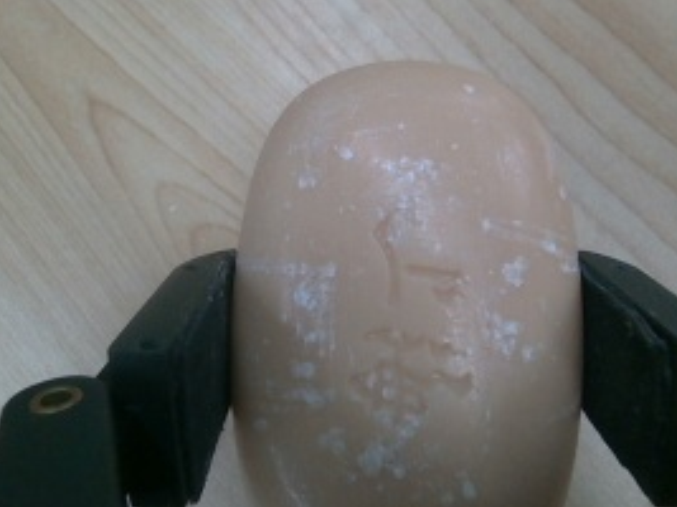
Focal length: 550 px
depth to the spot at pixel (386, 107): 3.1 inches.
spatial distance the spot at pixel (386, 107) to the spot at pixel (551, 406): 1.9 inches.
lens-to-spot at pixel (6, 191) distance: 5.9 inches.
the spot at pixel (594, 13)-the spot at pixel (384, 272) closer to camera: The spot at pixel (384, 272).
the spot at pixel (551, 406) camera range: 2.9 inches.
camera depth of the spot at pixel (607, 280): 3.2 inches.
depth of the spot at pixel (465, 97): 3.2 inches.
